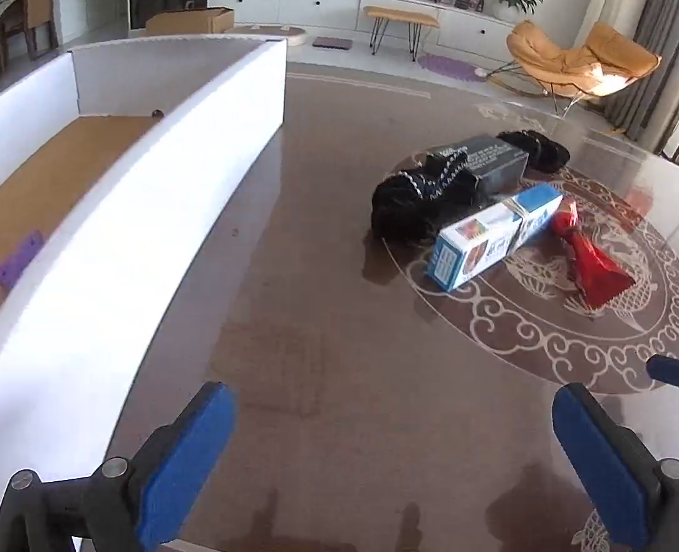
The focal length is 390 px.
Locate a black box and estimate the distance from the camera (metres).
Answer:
(492, 161), 0.323 metres

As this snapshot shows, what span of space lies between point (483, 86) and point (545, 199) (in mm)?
2117

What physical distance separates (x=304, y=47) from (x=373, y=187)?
2.381m

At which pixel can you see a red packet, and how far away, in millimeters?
(592, 262), 264 millimeters

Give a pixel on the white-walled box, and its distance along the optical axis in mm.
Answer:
(106, 243), 157 mm

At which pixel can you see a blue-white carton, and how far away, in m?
[495,237], 0.249 m

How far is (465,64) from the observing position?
90.68 inches

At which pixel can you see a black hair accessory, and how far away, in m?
(419, 199), 0.272 m

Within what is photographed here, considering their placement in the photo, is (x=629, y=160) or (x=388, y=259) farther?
(x=629, y=160)

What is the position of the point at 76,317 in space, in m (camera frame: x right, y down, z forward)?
(-0.119, 0.018, 0.142)

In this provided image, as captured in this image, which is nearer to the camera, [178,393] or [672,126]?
[178,393]

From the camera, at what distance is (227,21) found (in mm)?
2299

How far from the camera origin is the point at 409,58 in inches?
88.05

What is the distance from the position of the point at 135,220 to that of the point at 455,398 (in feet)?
0.656

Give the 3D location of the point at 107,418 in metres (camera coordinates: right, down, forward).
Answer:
(-0.127, 0.075, 0.170)

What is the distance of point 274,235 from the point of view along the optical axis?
28.6cm

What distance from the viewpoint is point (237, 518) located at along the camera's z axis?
15.7 cm

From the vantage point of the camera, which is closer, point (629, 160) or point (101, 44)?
point (101, 44)

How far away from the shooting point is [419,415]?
0.657 feet

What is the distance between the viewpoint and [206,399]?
0.329ft

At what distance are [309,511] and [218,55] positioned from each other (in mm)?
400

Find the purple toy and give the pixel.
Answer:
[19, 259]

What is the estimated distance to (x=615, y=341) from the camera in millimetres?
240
